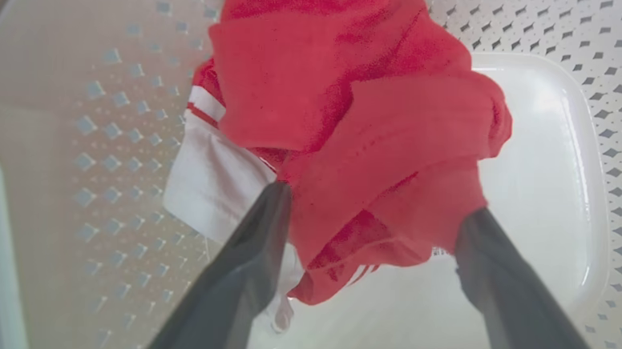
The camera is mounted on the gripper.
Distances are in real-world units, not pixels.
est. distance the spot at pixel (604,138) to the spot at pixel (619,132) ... 1.0 cm
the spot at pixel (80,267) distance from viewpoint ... 14.4 cm
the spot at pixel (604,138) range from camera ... 22.8 cm
